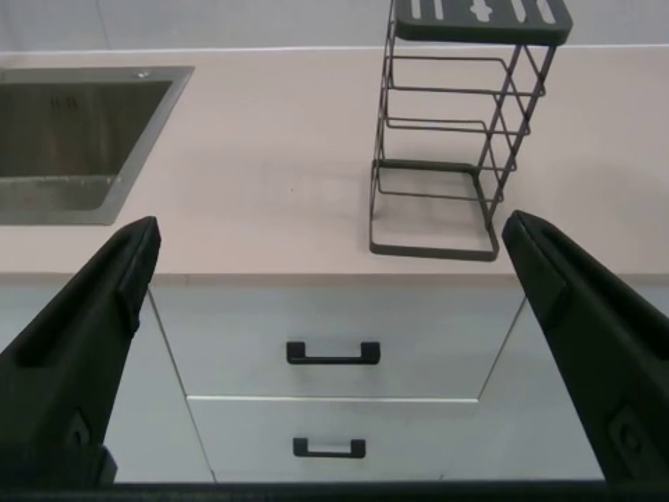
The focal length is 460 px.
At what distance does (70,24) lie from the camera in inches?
32.06

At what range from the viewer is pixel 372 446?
66.5 cm

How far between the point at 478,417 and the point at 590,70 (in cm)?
60.5

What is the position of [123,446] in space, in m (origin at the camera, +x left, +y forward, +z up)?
(0.312, 0.653, -0.289)

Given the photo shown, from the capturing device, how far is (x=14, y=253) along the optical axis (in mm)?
421

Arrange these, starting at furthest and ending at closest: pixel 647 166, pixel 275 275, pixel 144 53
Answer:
1. pixel 144 53
2. pixel 647 166
3. pixel 275 275

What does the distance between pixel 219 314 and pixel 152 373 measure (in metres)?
0.143

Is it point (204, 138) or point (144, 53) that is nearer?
point (204, 138)

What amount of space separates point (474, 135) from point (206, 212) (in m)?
0.364

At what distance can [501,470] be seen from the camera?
0.737 meters

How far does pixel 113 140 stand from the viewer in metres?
0.787

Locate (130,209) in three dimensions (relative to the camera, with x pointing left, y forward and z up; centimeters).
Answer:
(21.7, 47.5, 4.4)

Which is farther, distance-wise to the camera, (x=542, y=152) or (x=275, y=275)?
(x=542, y=152)

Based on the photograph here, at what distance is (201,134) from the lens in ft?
1.975

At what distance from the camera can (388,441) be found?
0.657 meters

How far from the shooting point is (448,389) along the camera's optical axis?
57.1cm

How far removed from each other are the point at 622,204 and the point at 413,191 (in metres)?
0.219
